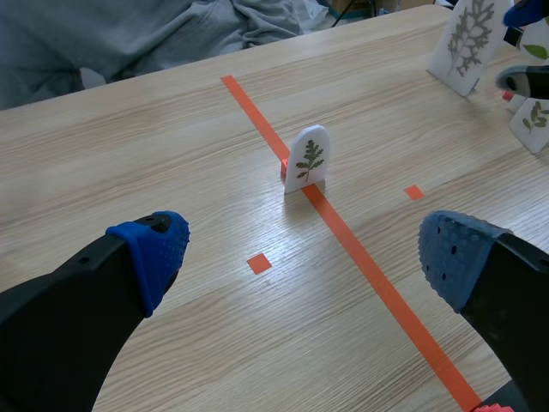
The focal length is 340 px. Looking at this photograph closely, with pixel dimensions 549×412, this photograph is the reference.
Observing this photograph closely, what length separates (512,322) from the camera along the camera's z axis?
0.266 ft

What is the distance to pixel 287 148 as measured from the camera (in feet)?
1.510

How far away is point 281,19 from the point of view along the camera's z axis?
0.797 m

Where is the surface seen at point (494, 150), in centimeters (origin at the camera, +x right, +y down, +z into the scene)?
(30.9, -9.0, 47.5)

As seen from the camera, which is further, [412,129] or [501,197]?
[412,129]

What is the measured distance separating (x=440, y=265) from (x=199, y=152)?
0.392 m

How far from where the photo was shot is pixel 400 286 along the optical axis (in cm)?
35.0

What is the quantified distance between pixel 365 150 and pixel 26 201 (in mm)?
431

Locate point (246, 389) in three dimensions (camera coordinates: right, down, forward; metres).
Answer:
(-0.027, 0.152, 0.289)

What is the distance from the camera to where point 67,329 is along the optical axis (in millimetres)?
70

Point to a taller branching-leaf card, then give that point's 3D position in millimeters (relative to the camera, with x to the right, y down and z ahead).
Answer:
(467, 39), at (286, -264, 503)

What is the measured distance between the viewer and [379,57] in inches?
23.73

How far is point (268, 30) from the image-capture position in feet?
2.577

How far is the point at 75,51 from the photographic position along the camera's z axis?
0.758m

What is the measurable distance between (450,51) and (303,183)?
35.2 centimetres

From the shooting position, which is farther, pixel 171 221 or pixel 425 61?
pixel 425 61

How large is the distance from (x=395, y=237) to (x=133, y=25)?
71.4 cm

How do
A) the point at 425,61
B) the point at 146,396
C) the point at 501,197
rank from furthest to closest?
the point at 425,61 → the point at 501,197 → the point at 146,396
